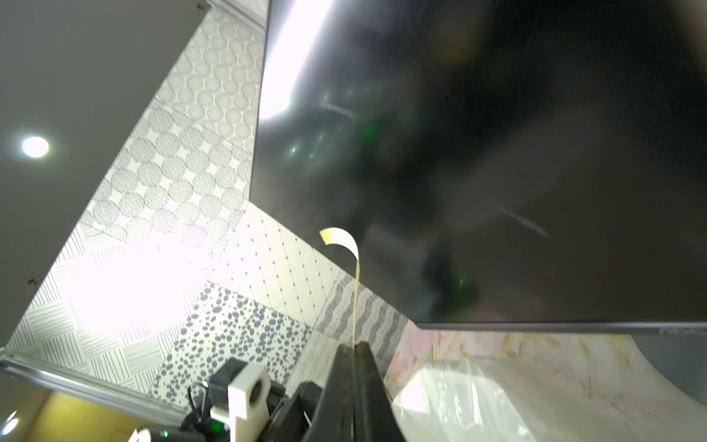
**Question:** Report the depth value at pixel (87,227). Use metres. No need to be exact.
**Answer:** Its depth is about 0.65 metres.

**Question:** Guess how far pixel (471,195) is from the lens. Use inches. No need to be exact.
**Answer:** It's about 7 inches away.

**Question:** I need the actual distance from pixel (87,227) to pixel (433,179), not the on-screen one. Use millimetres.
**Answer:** 892 millimetres

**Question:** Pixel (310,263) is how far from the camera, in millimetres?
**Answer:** I'd estimate 805 millimetres.

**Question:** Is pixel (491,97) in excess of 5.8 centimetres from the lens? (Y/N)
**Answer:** Y

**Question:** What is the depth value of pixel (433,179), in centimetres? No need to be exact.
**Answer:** Around 19 centimetres.

